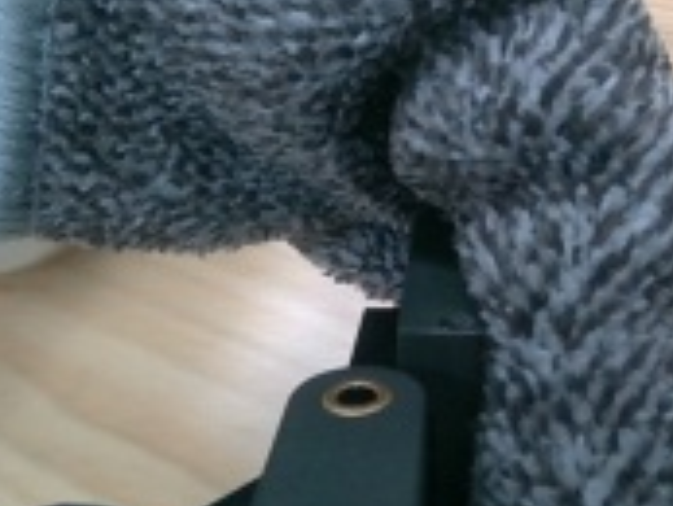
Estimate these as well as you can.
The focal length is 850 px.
**Distance of the surface at (577, 286) from the lens? Reply in plain English.**
Close to 7.4 cm.

**Depth estimate for the surface at (258, 317), please. Reply in plain English.**
Around 20.2 cm.

**I want to know how far the surface at (569, 130) is from the camera. Reply in plain English.**
Roughly 7.5 cm.

**What's the depth to the surface at (25, 17)? Reply in plain English.**
Roughly 8.7 cm from the viewpoint.

